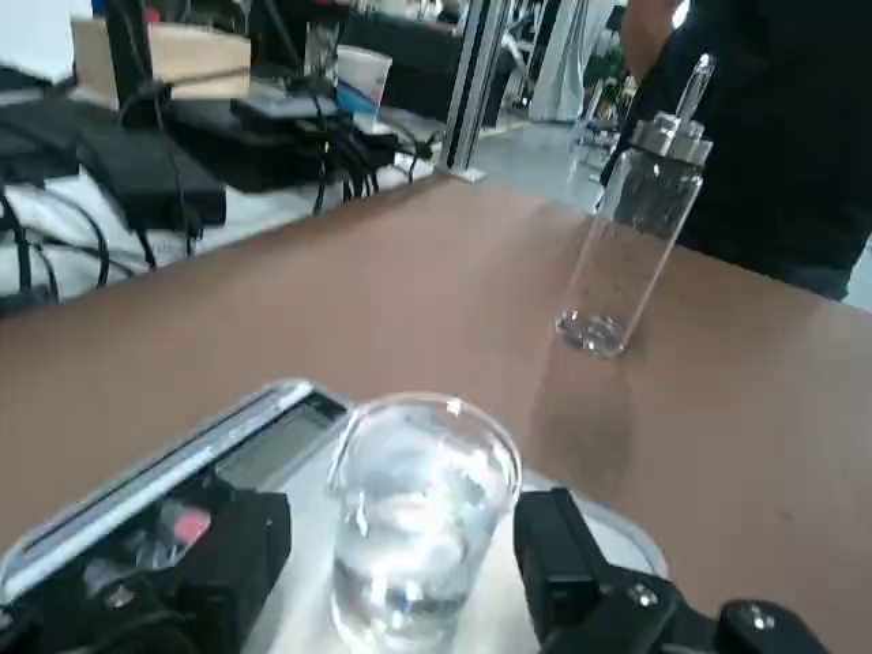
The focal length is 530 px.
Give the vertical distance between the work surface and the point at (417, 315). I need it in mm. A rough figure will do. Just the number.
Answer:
0
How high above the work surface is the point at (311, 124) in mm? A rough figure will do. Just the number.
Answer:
63
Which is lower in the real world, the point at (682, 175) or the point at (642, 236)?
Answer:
point at (642, 236)
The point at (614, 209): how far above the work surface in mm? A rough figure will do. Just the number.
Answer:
108
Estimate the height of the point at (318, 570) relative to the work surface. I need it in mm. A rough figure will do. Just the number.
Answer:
28
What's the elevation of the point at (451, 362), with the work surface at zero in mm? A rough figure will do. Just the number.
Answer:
0
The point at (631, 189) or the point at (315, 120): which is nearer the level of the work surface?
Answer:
point at (315, 120)
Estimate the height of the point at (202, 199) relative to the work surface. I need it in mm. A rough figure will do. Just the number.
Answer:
21
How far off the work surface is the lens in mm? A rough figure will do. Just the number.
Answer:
194
